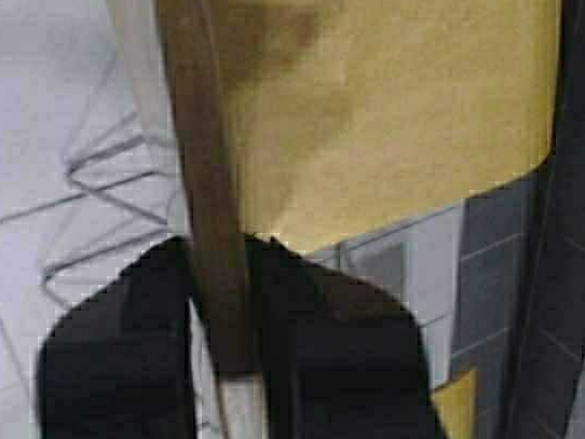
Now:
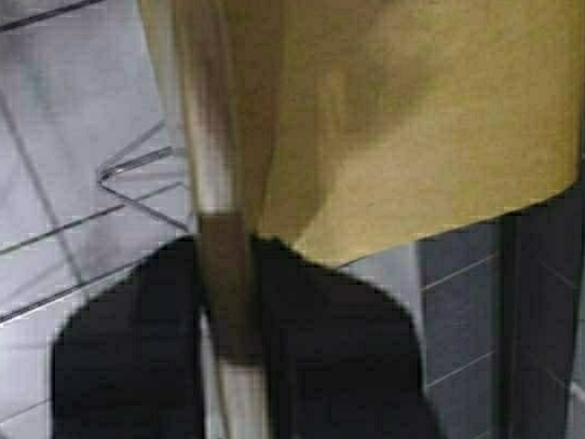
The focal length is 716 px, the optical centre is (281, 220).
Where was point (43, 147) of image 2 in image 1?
[127, 97]
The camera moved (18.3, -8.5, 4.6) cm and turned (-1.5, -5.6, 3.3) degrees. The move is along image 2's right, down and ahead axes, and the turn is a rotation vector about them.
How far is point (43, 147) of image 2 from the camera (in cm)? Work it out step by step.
Match in image 1: (127, 97)
Lens distortion: small
Without the rotation = (127, 97) rotated by (1.5, 5.6, -3.3) degrees = (191, 87)
Shift in x = 191 − 43 = 148 px
Pixels from centre = 191 − 281 = -90 px
Depth = (focal length × move right − pixels from centre × move ahead) / shift = (716 × 18.3 − (-90) × 4.6) / 148 = (13102.8 − (-414)) / 148 = 13516.8 / 148 = 91.3 cm
